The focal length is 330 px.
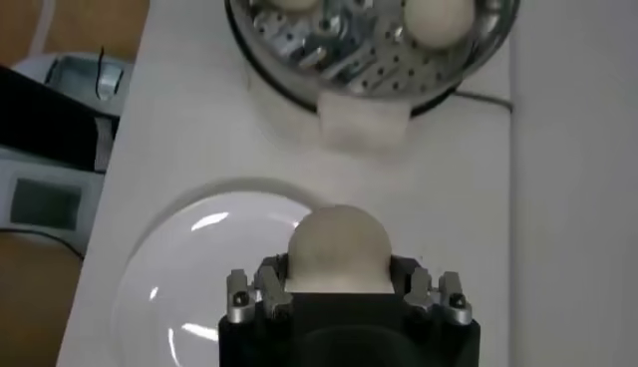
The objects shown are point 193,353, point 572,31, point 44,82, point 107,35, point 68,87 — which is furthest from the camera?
point 107,35

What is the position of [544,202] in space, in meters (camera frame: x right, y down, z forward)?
(0.321, 0.022, 0.474)

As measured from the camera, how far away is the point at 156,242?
16.38 inches

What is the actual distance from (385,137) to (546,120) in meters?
0.341

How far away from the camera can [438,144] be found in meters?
0.519

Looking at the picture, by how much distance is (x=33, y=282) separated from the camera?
1082 millimetres

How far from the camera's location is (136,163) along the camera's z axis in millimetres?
452

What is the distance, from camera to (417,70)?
1.215ft

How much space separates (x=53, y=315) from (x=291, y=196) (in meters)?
1.107

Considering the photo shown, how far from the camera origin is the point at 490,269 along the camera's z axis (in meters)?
0.492

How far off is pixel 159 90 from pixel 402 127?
1.199ft

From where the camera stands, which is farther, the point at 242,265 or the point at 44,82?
the point at 44,82

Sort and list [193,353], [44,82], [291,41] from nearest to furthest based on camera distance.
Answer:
[291,41]
[193,353]
[44,82]

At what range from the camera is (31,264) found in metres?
1.090

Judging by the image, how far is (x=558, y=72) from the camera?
474mm

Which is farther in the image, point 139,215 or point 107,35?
point 107,35

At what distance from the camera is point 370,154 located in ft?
1.643

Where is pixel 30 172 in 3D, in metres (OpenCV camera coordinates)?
(-0.800, -0.042, 0.896)

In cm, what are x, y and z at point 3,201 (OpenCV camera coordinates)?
(-86.1, 3.9, 88.5)

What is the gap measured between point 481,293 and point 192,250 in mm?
414

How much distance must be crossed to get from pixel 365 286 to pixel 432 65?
27.3 centimetres

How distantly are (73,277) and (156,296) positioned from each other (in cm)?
94.2

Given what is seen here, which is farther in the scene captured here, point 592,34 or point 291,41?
point 592,34
